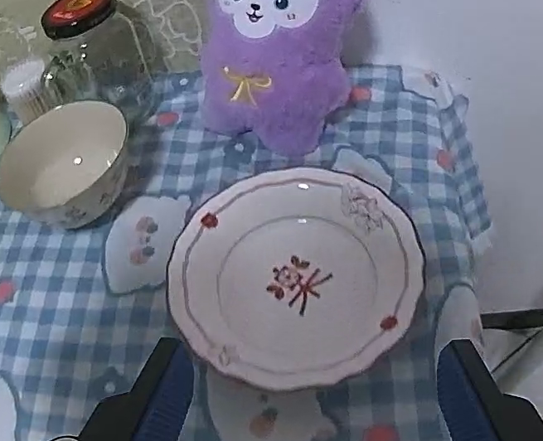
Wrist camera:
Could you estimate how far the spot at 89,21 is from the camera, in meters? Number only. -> 0.393
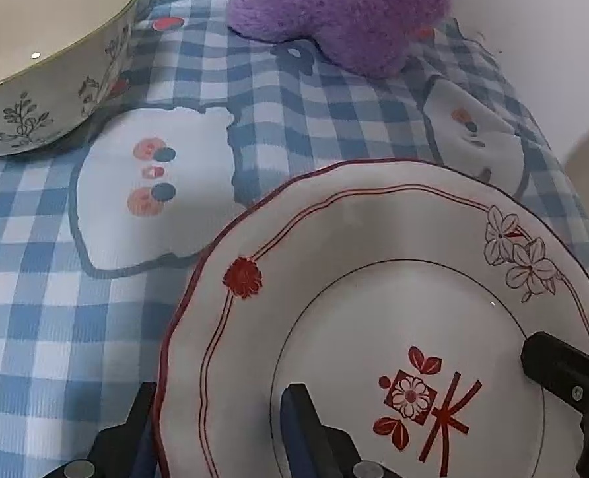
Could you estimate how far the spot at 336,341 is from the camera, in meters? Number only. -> 0.138
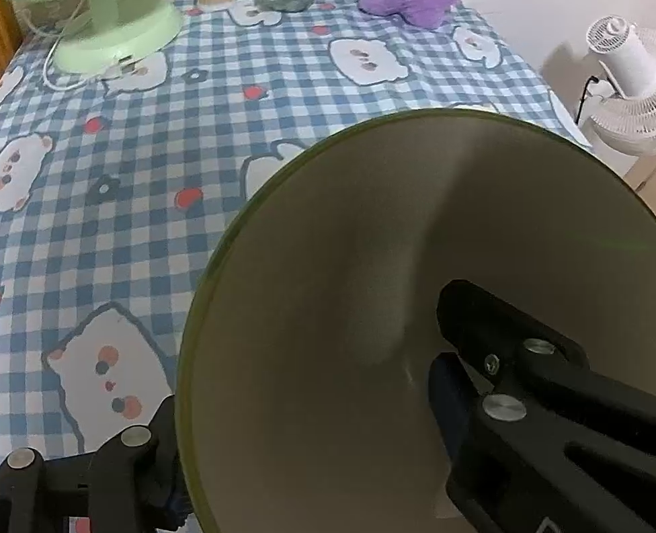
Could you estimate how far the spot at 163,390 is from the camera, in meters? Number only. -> 0.233
